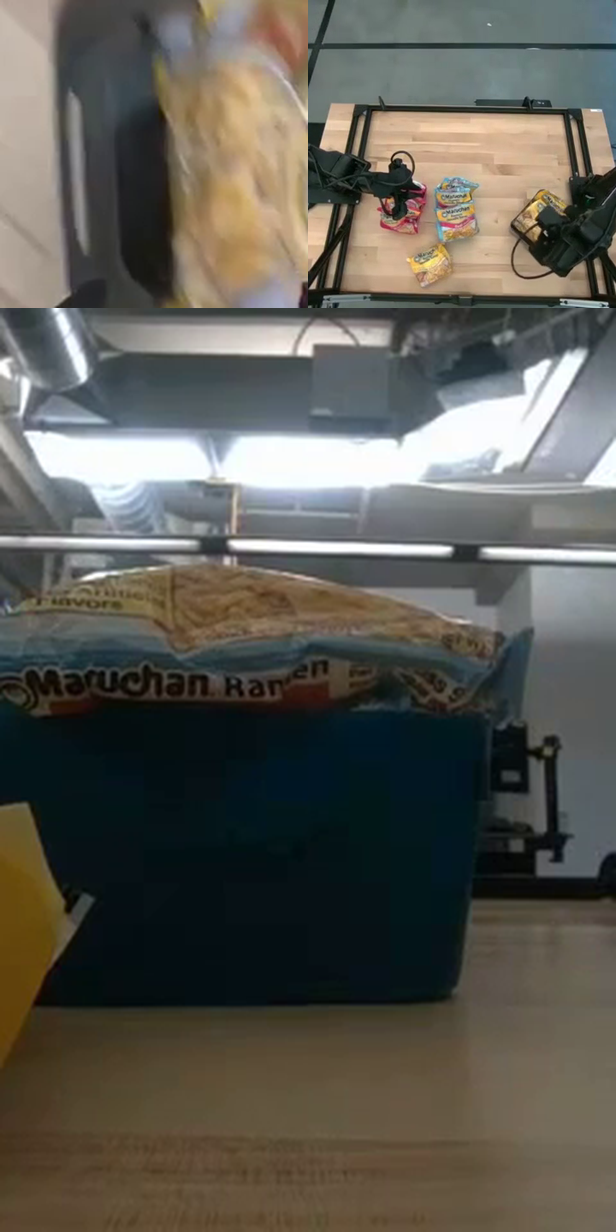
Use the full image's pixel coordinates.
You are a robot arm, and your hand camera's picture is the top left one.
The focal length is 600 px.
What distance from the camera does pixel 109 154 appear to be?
0.276 meters

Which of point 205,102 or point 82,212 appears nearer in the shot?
point 205,102

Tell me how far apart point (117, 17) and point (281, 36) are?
98 millimetres

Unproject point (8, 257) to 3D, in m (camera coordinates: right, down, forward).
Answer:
(-0.068, 0.049, 0.278)

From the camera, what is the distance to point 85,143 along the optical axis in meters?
0.277

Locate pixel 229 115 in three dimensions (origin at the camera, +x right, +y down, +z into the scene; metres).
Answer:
(0.025, -0.012, 0.199)

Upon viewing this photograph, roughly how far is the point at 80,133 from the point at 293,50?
0.114 m

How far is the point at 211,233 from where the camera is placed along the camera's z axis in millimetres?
200

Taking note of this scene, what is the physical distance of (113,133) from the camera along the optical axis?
0.275 m

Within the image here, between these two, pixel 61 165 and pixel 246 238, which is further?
pixel 61 165

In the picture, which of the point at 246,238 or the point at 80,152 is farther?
the point at 80,152

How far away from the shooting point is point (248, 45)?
0.660ft

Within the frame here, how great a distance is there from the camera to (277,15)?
0.202 m

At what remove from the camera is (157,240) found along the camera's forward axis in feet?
0.887

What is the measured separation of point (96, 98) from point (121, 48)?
2.5 cm

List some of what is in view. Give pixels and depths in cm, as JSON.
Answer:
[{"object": "grey tray", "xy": [108, 152], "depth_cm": 27.6}]

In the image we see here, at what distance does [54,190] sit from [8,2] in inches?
3.42

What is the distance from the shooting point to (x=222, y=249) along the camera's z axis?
19.8 centimetres
